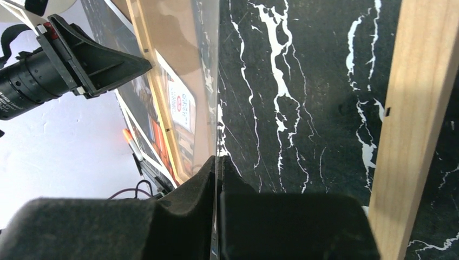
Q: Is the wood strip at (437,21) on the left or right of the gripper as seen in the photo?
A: right
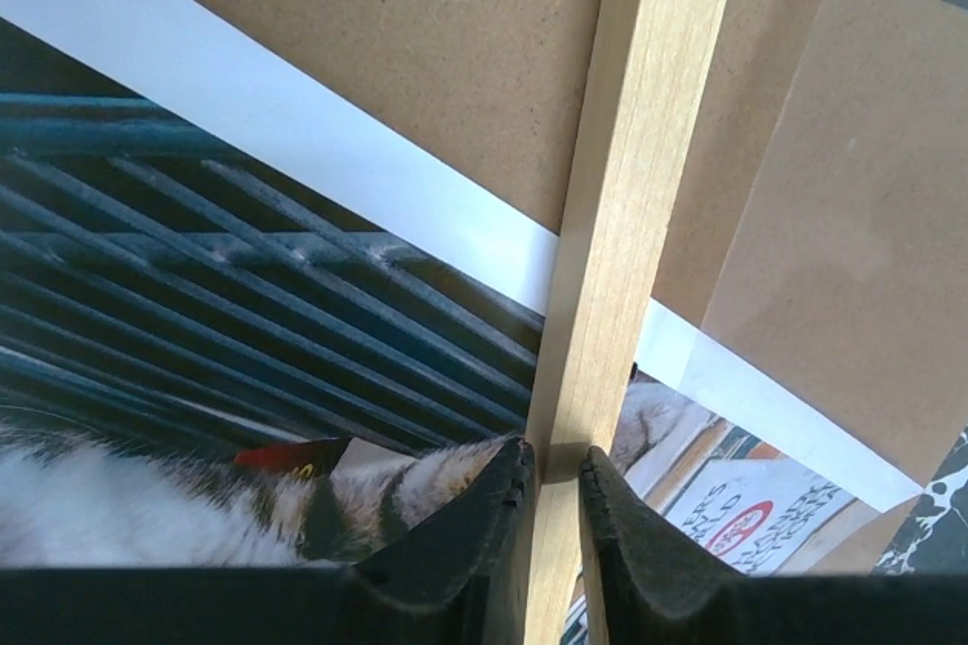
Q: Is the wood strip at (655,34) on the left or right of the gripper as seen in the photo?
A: right
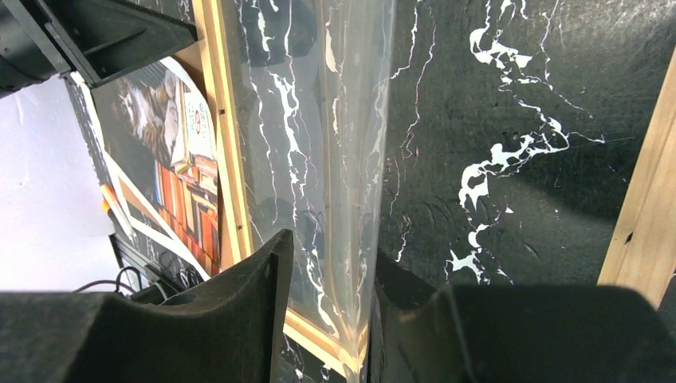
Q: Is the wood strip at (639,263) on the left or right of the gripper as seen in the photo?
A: right
